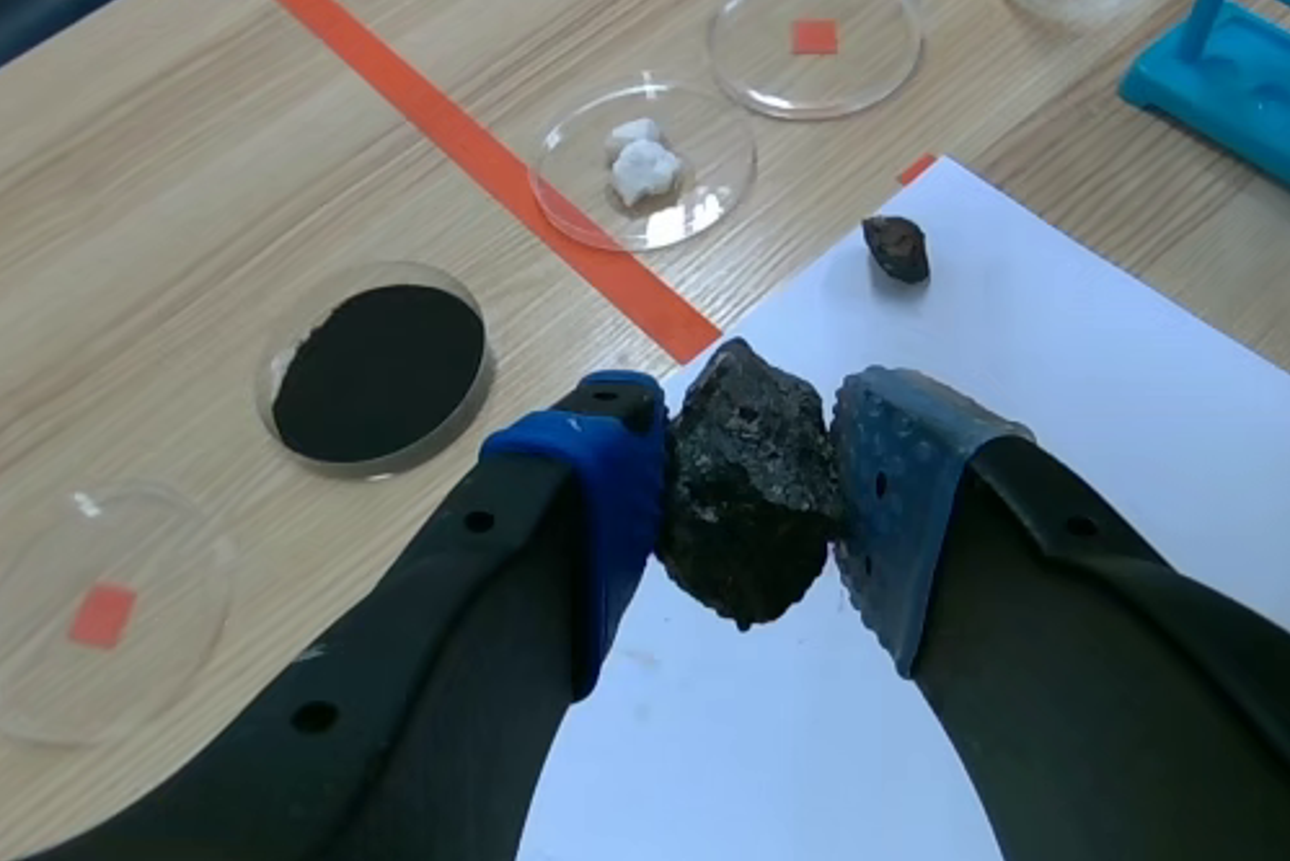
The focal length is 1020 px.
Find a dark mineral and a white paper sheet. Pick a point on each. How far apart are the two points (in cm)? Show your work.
Dark mineral: pixel (753, 513), depth ≈ 13.1 cm
White paper sheet: pixel (761, 836), depth ≈ 27.8 cm
Offset across the image ≈ 10.2 cm
Depth offset = 27.8 - 13.1 = 14.7 cm
Straight-line distance = √(offset across the image² + depth offset²) = √(10.2² + 14.7²) = 17.9 cm
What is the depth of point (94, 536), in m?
0.354
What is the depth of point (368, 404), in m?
0.361
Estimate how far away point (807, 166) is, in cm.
39.8
